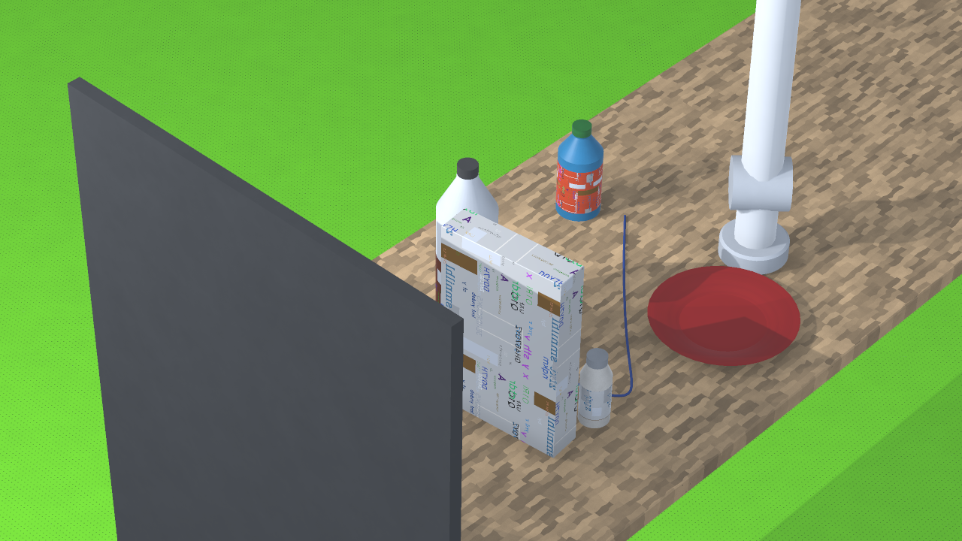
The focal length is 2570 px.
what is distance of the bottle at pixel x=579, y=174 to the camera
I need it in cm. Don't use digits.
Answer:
three hundred eighty-nine centimetres
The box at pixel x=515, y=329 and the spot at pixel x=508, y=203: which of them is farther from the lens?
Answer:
the spot at pixel x=508, y=203
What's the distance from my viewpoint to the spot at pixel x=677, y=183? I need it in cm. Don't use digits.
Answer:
four hundred three centimetres
